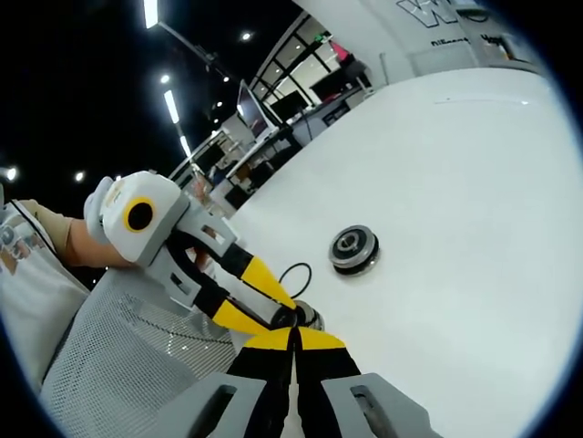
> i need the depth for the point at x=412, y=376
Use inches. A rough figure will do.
3 in
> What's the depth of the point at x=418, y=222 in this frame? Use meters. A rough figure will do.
0.15 m
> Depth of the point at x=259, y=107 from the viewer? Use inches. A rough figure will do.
22 in
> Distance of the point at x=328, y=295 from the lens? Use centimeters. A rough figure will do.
16 cm
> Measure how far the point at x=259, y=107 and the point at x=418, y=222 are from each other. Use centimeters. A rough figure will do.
64 cm
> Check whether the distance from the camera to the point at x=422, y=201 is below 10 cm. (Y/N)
N
